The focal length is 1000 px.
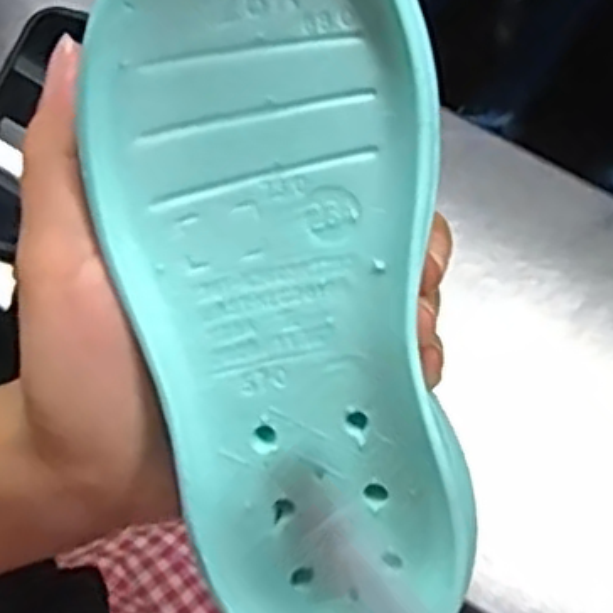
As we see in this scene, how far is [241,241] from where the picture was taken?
0.24 m

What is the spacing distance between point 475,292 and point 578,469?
10.7cm

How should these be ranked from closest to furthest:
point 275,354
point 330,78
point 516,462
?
point 330,78, point 275,354, point 516,462

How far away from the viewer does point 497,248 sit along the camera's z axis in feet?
1.85

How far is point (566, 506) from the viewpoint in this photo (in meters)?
0.52

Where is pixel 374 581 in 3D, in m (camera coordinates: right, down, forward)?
(0.018, 0.070, 0.266)

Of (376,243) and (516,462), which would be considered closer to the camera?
(376,243)

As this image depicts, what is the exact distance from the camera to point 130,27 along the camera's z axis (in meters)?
0.21

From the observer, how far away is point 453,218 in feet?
1.86

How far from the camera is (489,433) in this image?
53.1 centimetres

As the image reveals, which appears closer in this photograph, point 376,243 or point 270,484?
point 376,243

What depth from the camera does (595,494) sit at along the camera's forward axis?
0.52 metres

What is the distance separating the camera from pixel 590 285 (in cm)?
55.5

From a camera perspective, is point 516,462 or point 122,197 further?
point 516,462

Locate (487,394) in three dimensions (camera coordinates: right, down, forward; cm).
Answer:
(9.7, 4.7, 53.7)

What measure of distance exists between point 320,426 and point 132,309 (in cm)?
5.5

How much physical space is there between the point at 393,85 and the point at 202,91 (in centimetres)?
4.3

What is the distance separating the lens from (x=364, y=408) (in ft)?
0.82

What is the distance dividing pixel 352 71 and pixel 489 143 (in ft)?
1.24

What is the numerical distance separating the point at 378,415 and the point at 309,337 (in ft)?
0.09

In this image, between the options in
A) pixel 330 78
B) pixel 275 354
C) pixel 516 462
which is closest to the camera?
pixel 330 78

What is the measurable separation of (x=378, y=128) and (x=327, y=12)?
0.096 feet

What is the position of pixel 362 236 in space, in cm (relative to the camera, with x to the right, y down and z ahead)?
(1.3, -1.7, 23.6)
